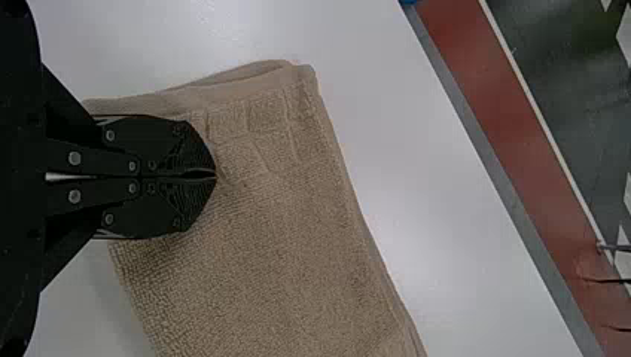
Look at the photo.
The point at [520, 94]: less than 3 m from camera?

Yes

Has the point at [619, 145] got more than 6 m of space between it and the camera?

No

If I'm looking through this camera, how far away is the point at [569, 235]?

Depth: 2.29 m.

